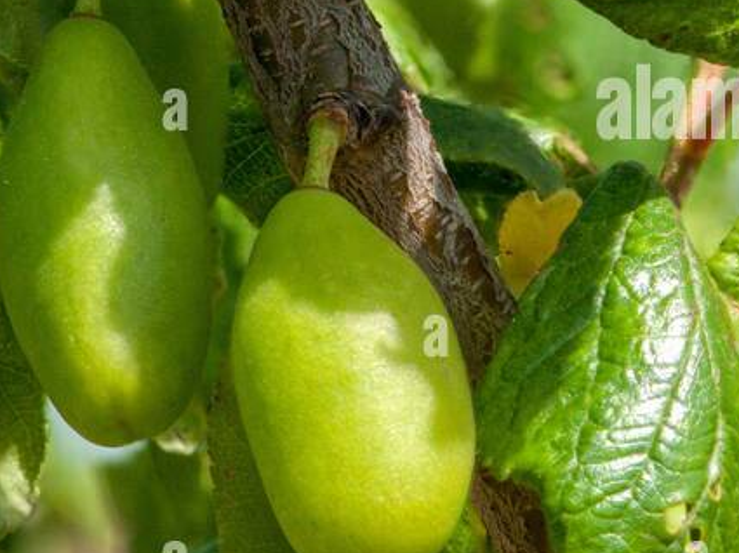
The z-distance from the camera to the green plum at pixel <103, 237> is 0.31 meters.
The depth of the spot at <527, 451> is 0.31 meters.
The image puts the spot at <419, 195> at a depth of 0.33 meters.
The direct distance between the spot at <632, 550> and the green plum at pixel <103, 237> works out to 0.05 meters.
